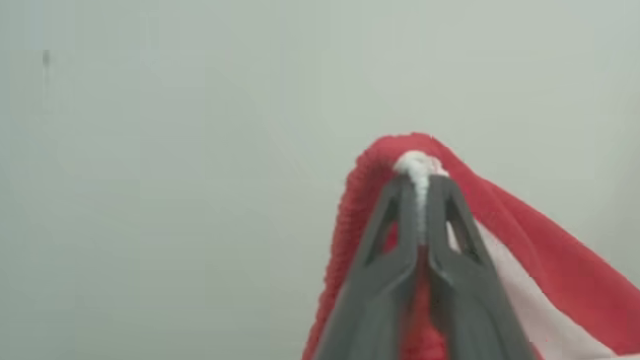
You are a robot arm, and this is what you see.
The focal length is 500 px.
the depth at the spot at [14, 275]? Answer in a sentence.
It's roughly 40.5 centimeters from the lens.
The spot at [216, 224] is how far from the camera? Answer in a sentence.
The depth is 45.3 centimeters.
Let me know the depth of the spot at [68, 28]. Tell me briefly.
Approximately 35.7 centimeters.
